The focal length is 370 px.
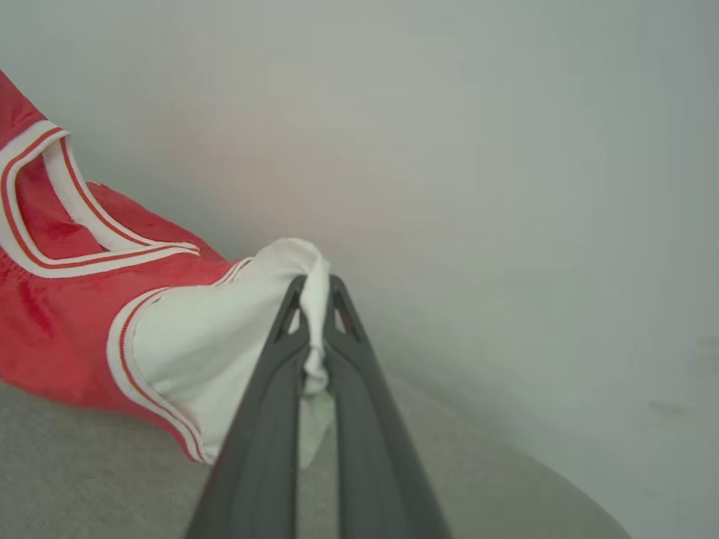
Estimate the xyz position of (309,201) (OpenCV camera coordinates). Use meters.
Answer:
(-0.057, -0.078, 0.407)

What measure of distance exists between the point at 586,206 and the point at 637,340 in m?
0.172

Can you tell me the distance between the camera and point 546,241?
374 millimetres

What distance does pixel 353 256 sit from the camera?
43.6 centimetres

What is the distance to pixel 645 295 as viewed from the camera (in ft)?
1.252

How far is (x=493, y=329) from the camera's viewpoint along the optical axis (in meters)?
0.451

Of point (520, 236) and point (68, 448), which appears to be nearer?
point (68, 448)

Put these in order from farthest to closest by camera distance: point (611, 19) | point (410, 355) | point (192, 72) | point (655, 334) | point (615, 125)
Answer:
point (410, 355) > point (655, 334) > point (192, 72) > point (615, 125) > point (611, 19)

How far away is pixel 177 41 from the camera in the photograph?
33.4 centimetres

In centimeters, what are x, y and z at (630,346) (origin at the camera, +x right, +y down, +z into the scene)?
(28.9, 8.2, 42.0)

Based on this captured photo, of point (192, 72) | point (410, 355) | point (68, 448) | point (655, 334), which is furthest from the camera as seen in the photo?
point (410, 355)

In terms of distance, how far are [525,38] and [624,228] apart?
7.42 inches

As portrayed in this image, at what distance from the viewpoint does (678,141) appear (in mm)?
301

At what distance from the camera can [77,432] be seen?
0.201m

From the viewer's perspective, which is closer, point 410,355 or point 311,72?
point 311,72

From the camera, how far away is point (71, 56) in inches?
14.38

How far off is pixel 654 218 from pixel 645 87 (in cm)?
11.3

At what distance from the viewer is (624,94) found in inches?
11.47

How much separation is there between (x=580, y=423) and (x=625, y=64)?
0.426 meters

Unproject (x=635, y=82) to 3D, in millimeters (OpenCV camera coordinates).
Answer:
(204, -138, 285)

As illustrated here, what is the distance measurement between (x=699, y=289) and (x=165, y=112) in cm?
56.8

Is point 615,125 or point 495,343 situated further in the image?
point 495,343

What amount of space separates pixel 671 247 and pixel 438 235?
0.201m
